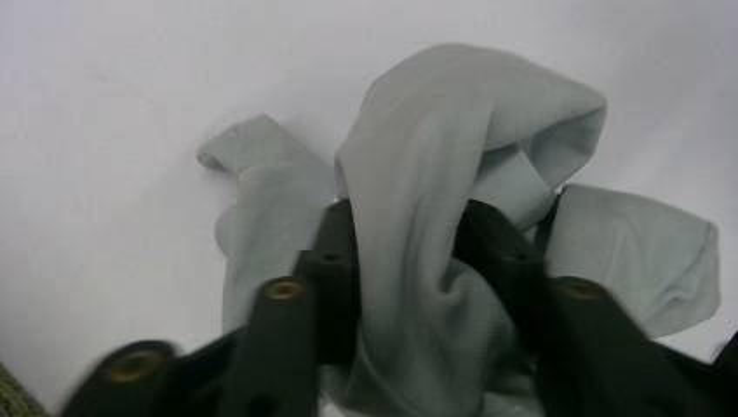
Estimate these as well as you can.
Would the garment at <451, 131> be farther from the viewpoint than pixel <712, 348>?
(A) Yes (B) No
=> B
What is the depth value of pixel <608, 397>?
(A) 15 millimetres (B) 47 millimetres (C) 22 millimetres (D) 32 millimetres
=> B
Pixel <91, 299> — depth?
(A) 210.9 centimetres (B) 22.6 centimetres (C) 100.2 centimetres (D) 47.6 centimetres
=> B
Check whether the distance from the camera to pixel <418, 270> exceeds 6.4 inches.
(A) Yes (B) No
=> B
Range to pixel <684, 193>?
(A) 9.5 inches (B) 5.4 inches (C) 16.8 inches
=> A
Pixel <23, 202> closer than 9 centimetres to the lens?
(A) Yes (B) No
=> B
